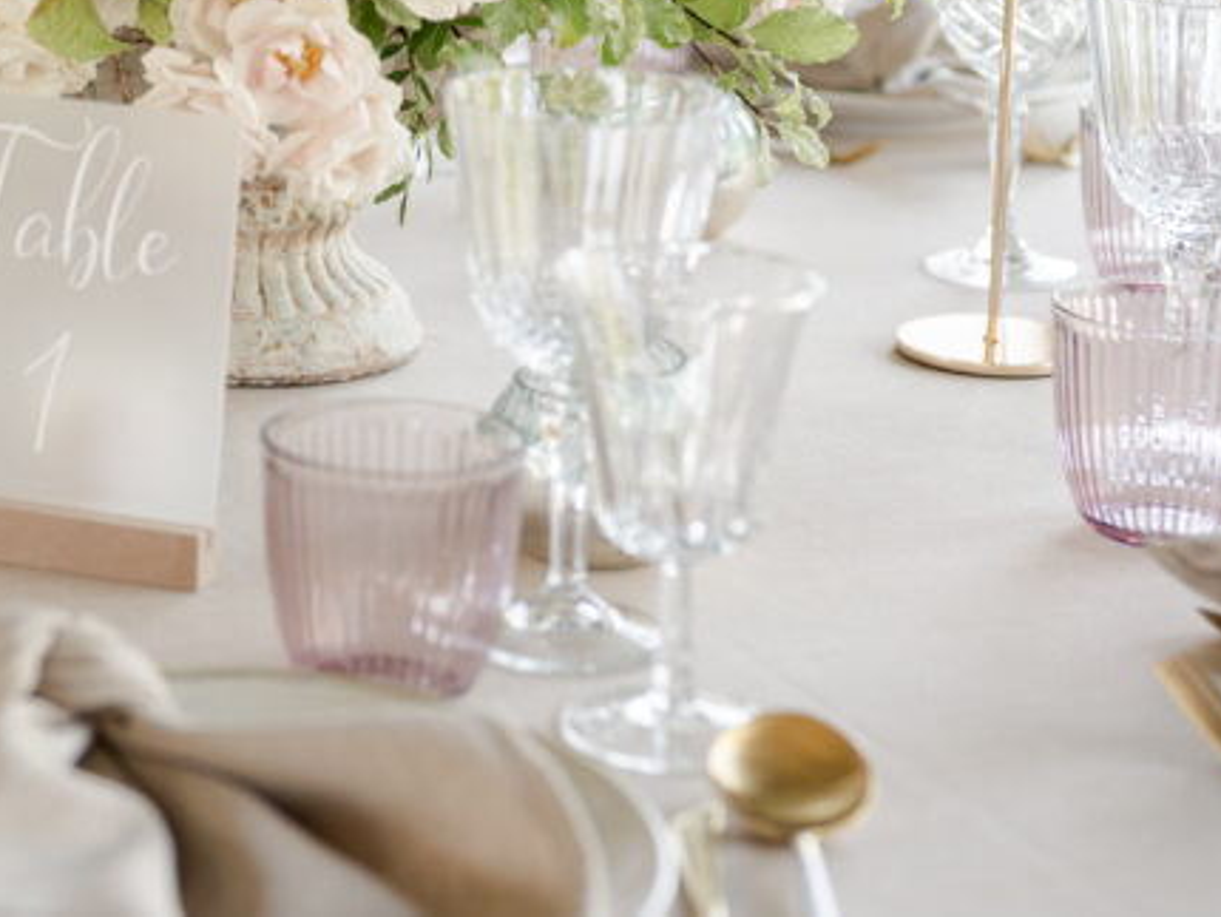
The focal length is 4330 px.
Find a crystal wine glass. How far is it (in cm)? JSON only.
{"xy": [518, 271], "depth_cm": 132.0}
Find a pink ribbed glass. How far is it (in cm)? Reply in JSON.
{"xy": [393, 537], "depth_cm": 126.3}
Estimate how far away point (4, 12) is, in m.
1.43
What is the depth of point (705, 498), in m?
1.23
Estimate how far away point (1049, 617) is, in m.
1.36
